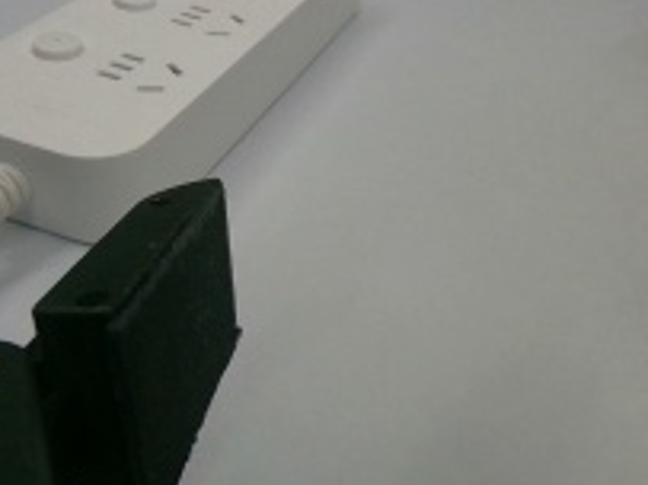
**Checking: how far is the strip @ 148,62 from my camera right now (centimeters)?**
About 22.9 centimeters from the camera.

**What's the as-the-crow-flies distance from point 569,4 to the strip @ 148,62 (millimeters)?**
It's about 251 millimeters.

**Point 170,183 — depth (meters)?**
0.216 meters, roughly.

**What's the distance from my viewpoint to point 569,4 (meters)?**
0.373 meters.

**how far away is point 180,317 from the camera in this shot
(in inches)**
Around 3.6 inches.

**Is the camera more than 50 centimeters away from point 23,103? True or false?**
False

